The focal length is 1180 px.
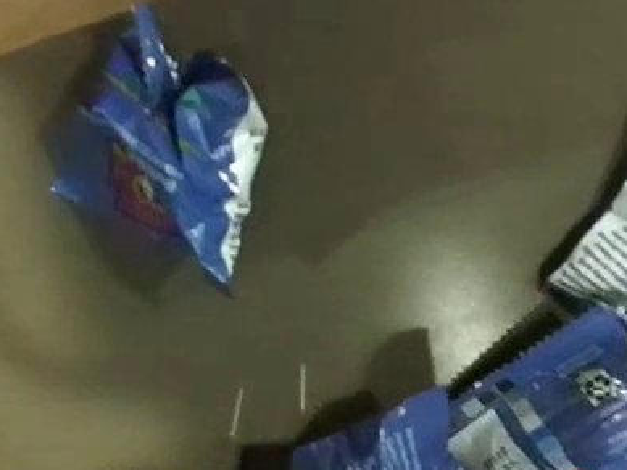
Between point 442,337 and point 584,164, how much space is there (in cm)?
6.5

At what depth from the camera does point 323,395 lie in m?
0.354

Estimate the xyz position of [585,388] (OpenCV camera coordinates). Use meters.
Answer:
(0.079, 0.045, 0.337)

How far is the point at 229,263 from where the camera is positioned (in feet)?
1.027

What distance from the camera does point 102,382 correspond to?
353mm

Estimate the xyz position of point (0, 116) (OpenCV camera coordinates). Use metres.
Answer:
(-0.085, -0.031, 0.336)

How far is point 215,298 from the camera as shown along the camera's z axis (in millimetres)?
347

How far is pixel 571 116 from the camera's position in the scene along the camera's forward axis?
33.7 centimetres

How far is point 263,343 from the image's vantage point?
0.351m

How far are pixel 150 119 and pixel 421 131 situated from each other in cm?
7.8

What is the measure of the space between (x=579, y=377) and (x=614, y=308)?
0.89 inches

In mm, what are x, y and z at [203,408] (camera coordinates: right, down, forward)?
(-33, 52, 355)

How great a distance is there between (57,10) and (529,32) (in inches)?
46.17

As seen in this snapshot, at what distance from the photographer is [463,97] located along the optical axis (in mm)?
337

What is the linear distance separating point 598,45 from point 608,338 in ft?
0.270

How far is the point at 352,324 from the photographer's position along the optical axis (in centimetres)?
34.9

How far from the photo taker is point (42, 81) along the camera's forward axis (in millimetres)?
334
